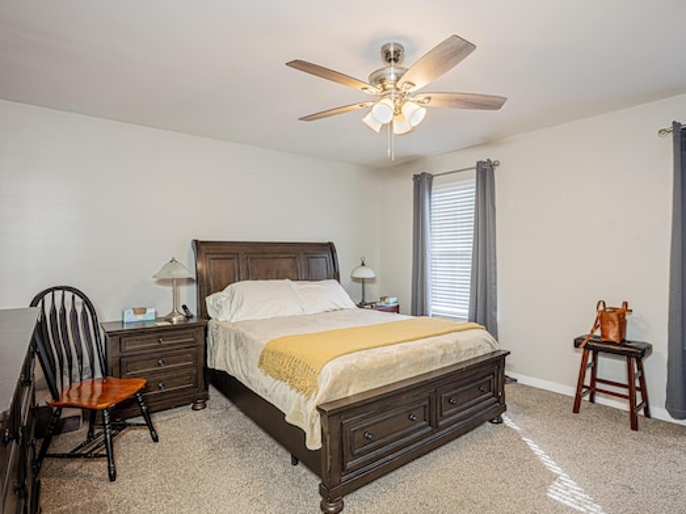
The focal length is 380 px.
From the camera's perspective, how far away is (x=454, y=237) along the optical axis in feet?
15.0

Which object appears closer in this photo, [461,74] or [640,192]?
[461,74]

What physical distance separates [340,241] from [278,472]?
3.17 metres

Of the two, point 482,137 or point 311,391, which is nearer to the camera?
point 311,391

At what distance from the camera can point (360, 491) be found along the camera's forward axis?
223 cm

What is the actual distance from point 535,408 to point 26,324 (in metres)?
3.60

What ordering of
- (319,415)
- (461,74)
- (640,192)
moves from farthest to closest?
(640,192)
(461,74)
(319,415)

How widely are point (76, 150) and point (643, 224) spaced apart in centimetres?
489

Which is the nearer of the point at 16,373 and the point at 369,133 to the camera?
the point at 16,373

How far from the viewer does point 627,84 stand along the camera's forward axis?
265cm

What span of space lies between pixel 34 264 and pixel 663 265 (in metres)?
5.14

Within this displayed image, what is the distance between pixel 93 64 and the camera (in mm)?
2601

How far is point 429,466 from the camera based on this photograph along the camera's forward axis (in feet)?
7.97

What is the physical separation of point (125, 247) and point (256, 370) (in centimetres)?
191

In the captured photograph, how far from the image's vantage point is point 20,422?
145cm

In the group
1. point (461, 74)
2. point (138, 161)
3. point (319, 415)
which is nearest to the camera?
point (319, 415)

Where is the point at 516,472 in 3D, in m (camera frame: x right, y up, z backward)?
(1.08, -1.34, -2.31)

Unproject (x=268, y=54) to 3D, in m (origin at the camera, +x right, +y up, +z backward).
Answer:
(-0.45, 1.25, -2.40)

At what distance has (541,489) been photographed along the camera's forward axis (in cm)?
213

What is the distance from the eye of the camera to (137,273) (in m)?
3.78

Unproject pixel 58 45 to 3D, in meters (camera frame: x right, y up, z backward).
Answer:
(-1.66, 1.24, -2.38)

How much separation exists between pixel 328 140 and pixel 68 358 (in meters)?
3.04

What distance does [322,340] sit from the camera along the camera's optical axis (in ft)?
8.66
